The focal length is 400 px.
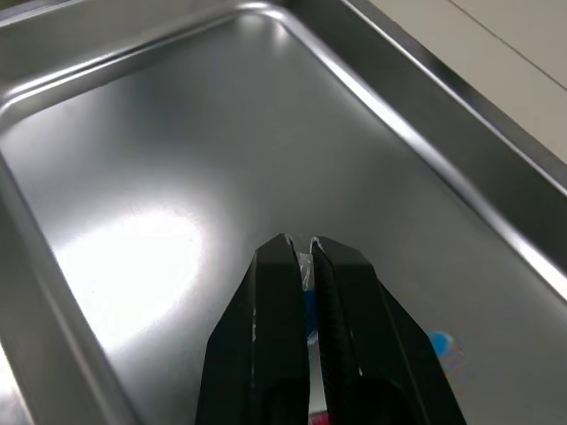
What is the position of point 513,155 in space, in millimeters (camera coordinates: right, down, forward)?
(94, -23, 165)

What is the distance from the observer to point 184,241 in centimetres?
15.5

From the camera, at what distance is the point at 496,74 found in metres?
0.229

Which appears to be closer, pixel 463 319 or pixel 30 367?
pixel 30 367

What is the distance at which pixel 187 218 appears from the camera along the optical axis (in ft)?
0.523

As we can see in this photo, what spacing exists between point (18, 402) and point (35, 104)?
0.131 m

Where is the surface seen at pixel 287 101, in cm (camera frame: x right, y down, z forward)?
(0.1, -5.5, 19.8)

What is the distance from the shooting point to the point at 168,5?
201 mm

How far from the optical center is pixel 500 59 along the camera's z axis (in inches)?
9.29

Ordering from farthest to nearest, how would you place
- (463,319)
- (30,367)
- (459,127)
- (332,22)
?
(332,22) > (459,127) > (463,319) > (30,367)

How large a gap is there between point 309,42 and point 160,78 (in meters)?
0.081

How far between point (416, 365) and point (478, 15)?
0.262 m

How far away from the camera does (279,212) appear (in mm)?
167

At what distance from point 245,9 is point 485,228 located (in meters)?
0.167

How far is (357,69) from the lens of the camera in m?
0.203

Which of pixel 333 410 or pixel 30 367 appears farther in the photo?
pixel 30 367

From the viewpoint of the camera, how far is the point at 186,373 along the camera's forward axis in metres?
0.132
